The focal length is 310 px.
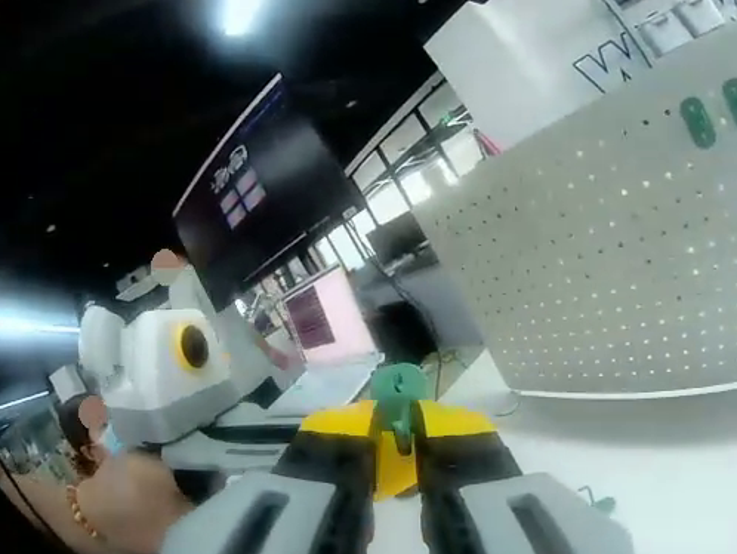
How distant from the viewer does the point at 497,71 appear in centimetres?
207.6

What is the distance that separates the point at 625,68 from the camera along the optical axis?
53.27 inches

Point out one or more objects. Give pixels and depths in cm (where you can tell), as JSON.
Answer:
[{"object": "hook", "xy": [397, 393]}, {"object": "pegboard", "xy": [638, 261], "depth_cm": 22.8}, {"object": "table", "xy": [699, 468]}]

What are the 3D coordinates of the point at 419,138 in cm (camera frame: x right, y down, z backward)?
(69.8, -193.1, -404.1)

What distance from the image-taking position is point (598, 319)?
29.7 cm

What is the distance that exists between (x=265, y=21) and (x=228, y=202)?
1834 mm

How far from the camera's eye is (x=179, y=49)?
1420 mm

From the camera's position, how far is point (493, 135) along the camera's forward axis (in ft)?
7.993

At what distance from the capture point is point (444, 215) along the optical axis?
0.416 m

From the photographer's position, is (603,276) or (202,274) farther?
(202,274)

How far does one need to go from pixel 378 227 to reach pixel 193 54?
90.76 inches

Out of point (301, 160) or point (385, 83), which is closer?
point (301, 160)

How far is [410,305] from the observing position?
2.631 metres

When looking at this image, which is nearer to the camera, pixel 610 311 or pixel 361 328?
pixel 610 311

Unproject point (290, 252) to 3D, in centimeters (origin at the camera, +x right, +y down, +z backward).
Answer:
(-17.3, -5.3, -68.2)

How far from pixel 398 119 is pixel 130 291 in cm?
525.5

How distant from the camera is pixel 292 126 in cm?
56.7

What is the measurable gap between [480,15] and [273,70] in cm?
186.9
